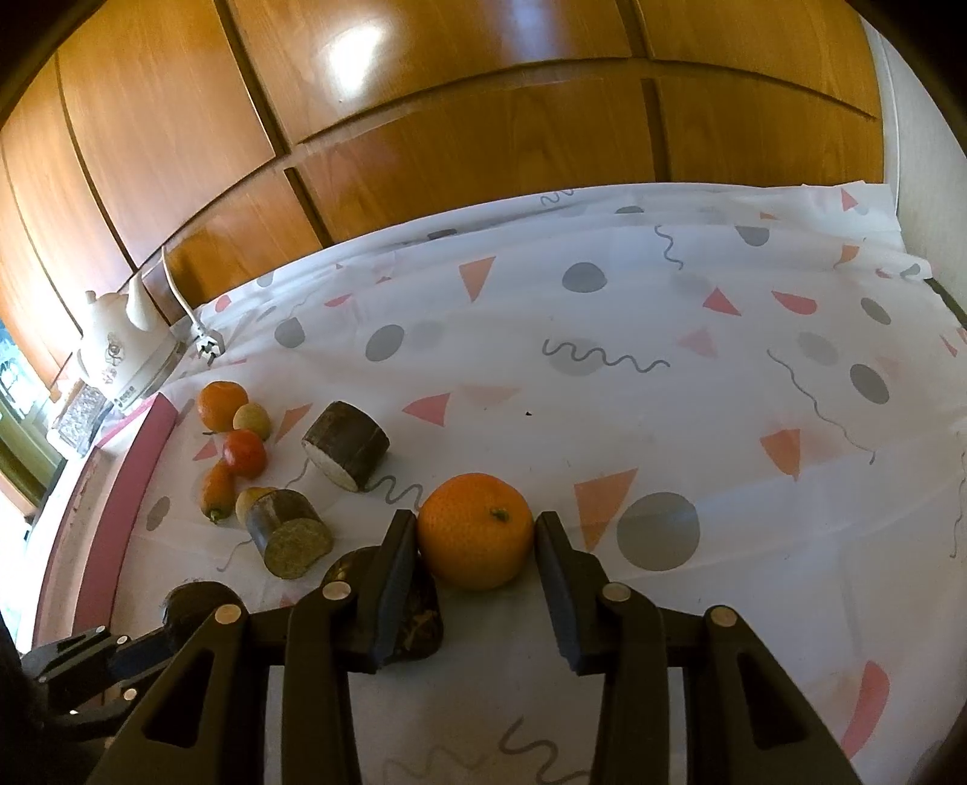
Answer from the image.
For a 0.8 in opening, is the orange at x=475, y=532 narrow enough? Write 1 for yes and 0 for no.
0
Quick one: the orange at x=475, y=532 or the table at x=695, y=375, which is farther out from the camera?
The table.
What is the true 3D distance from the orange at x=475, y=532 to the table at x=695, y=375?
12.8 cm.
